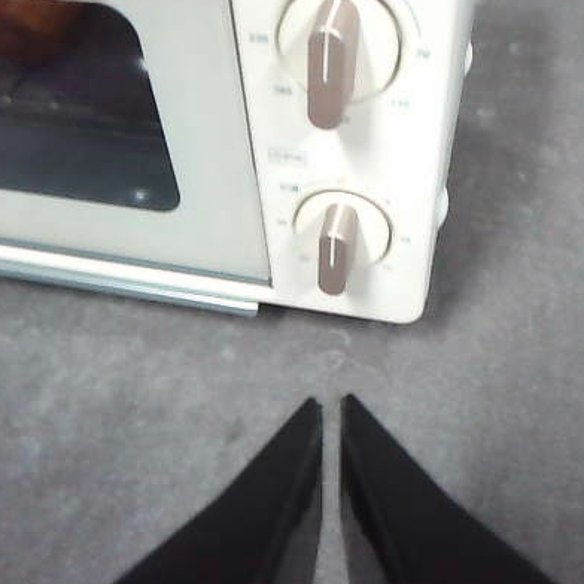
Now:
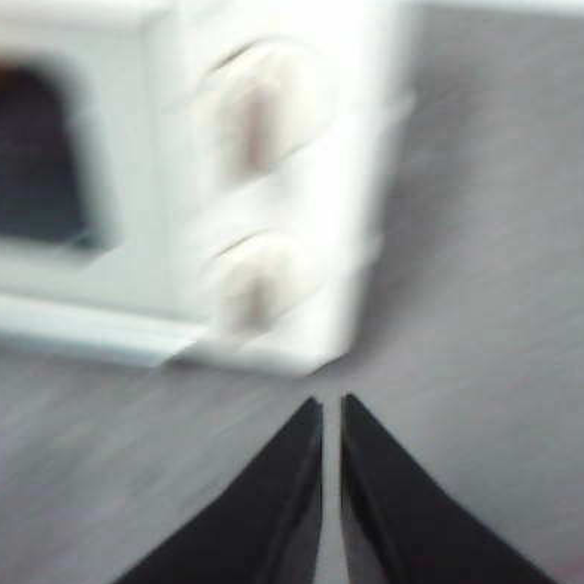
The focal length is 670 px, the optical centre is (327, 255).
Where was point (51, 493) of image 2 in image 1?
[136, 443]
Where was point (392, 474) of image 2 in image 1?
on the gripper
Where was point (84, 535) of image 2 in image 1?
[170, 486]
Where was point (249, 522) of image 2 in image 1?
on the gripper
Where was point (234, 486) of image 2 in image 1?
on the gripper
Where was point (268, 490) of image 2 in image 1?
on the gripper
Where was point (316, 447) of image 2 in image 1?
on the gripper
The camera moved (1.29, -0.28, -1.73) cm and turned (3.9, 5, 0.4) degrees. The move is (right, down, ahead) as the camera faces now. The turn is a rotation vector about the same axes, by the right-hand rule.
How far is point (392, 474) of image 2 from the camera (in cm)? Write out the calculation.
Match in image 1: it moves with the camera, so can't triangulate
Estimated depth ≈ 8.9 cm
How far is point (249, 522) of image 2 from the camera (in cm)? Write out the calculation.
Match in image 1: it moves with the camera, so can't triangulate
Estimated depth ≈ 7.8 cm
